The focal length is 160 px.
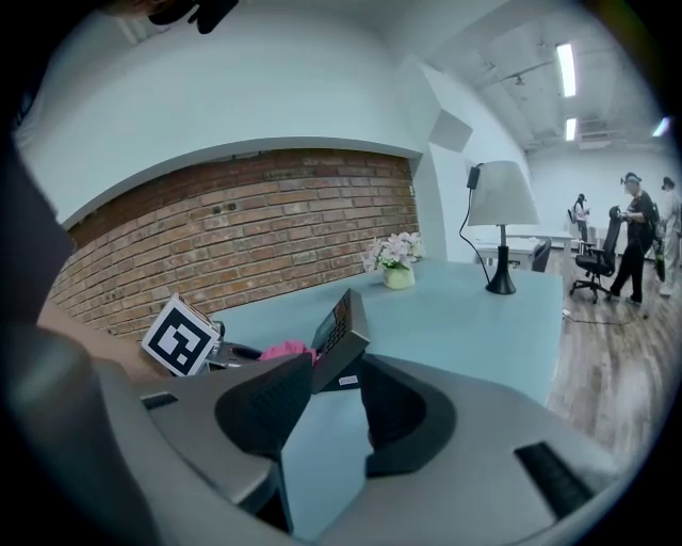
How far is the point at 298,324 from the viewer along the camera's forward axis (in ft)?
1.414

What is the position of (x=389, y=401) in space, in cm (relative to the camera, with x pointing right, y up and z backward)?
(2.6, -7.1, -7.1)

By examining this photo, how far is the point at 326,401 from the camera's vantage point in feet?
0.618

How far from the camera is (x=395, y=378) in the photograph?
0.069 meters

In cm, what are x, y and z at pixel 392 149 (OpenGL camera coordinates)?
(28.8, 67.2, -74.2)

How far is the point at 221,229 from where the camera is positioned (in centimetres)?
58.2

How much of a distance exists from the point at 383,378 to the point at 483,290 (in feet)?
1.692

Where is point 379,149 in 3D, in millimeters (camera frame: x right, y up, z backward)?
(212, 657, -735)

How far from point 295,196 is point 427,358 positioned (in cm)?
76.0

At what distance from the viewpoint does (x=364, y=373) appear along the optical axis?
0.095 meters

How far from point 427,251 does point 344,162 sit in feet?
2.409

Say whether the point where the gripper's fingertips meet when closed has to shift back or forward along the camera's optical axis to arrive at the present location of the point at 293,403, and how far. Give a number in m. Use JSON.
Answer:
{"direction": "back", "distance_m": 0.028}

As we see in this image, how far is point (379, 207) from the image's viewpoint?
86.3 centimetres

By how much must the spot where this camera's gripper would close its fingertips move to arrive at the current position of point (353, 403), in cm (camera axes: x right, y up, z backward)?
(2.4, -12.6, -7.2)

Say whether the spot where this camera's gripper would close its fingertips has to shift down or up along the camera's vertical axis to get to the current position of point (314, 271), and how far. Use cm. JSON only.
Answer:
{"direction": "up", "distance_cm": 5.0}

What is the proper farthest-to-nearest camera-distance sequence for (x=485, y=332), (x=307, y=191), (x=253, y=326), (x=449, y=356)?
(x=307, y=191) → (x=253, y=326) → (x=485, y=332) → (x=449, y=356)

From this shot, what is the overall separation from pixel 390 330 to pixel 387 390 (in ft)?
0.927

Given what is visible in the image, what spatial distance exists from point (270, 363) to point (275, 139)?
29.44 inches

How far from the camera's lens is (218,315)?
1.869 ft

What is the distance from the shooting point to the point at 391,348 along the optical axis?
27.7 centimetres

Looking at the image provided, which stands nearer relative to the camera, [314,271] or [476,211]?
[476,211]

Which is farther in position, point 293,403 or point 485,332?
point 485,332

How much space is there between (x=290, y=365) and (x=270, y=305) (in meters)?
0.586

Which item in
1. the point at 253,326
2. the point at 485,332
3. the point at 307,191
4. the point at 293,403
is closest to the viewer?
the point at 293,403

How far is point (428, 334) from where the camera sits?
28.9 centimetres

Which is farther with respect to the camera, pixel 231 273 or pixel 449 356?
pixel 231 273

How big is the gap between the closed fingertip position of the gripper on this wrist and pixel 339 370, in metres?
0.123
